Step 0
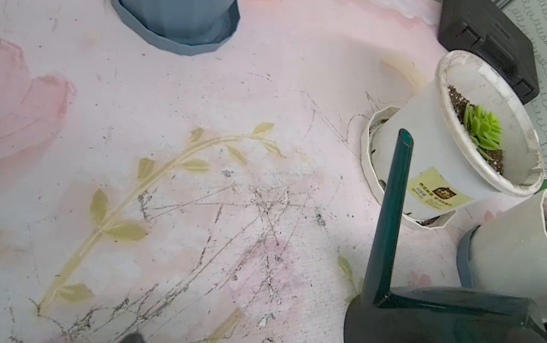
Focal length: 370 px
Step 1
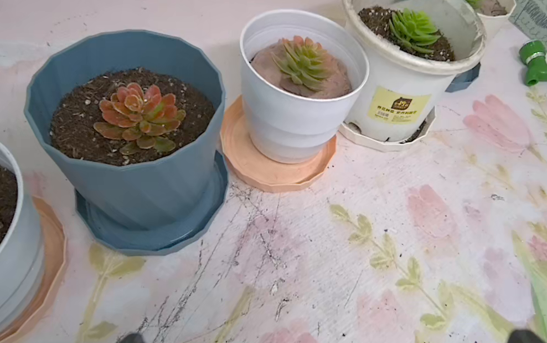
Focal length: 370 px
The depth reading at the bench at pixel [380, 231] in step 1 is 40 centimeters.
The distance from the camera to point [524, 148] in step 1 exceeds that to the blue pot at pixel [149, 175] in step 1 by 21 centimeters.
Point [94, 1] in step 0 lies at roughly 38 centimeters from the camera.
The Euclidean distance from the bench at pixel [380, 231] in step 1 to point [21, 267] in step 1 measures 31 centimeters.
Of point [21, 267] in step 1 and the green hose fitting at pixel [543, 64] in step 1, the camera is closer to point [21, 267] in step 1.
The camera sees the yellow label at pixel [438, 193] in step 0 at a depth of 40 centimeters.
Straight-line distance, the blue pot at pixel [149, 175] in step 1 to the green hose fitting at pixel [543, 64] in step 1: 64 centimeters.
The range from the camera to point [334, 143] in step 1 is 44 centimeters.
